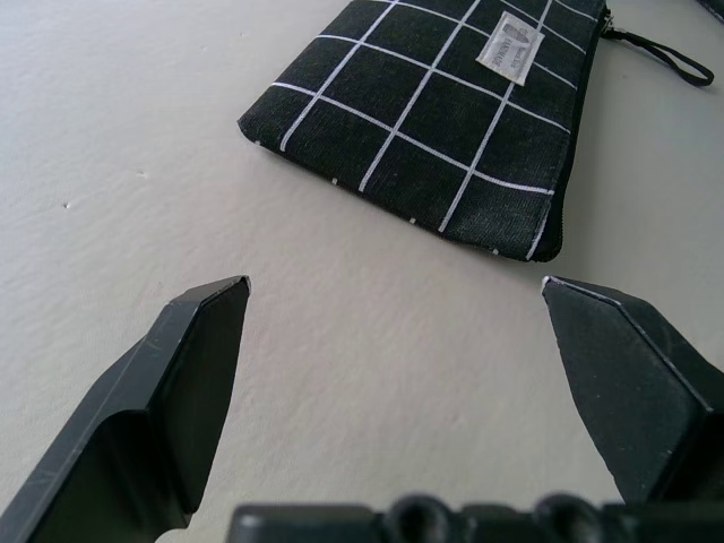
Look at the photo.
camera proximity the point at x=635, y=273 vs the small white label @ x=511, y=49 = point at x=635, y=273
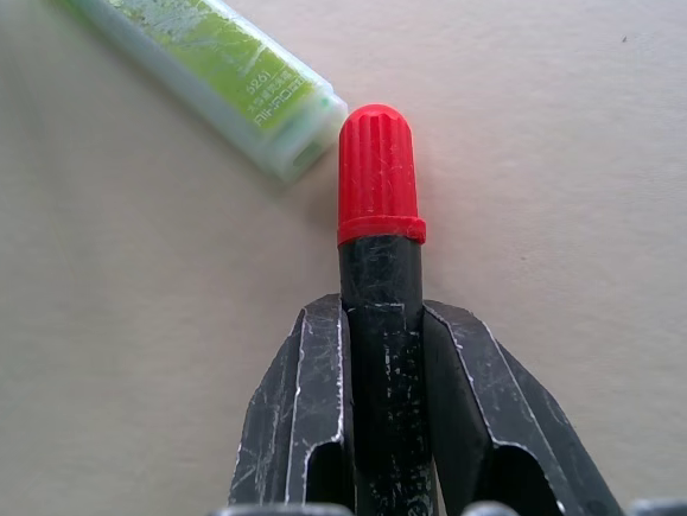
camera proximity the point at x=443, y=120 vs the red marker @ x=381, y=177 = red marker @ x=381, y=177
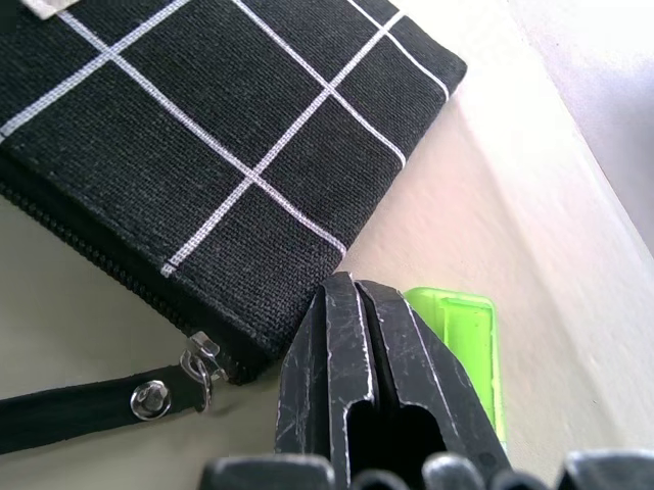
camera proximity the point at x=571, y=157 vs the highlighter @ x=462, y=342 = highlighter @ x=462, y=342
